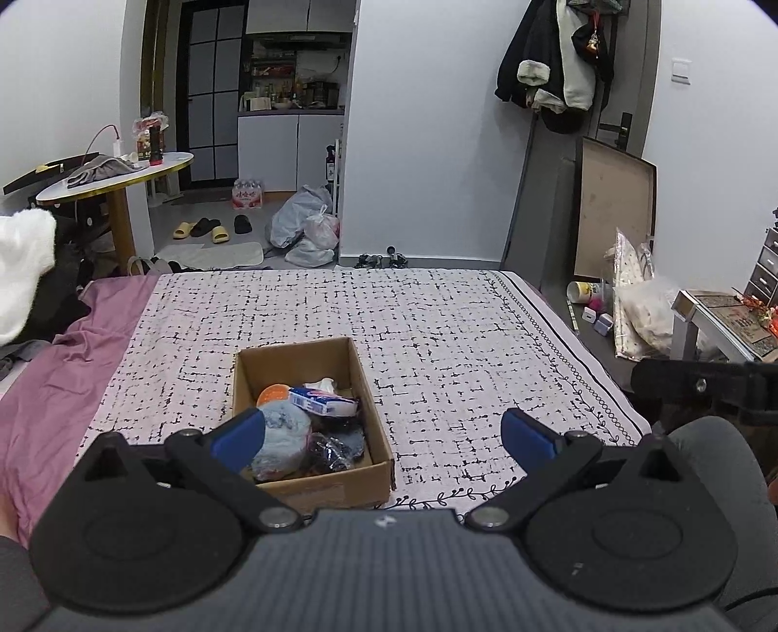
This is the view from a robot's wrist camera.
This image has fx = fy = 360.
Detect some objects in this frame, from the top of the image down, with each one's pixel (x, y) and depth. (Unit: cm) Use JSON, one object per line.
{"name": "black jacket", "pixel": [539, 69], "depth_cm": 101.4}
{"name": "white fluffy cloth", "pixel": [530, 72], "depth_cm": 104.9}
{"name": "white fluffy cloth", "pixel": [579, 77], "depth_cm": 97.8}
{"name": "white fluffy cloth", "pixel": [541, 97], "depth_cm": 110.0}
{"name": "brown flat board", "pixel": [617, 187], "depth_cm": 87.0}
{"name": "white oval table", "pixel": [114, 188], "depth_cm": 67.3}
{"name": "white plastic bag", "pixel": [287, 224], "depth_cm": 184.7}
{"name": "white plastic bag", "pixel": [322, 228], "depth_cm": 175.9}
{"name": "yellow slipper", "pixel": [183, 231], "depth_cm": 202.2}
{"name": "yellow slipper", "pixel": [220, 235], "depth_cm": 199.6}
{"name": "white plastic bag", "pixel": [305, 253], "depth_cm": 180.1}
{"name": "white plastic bag", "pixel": [647, 304], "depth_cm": 70.4}
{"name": "orange round object", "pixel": [277, 392], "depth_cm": 45.7}
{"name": "cardboard box", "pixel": [370, 483], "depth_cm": 32.9}

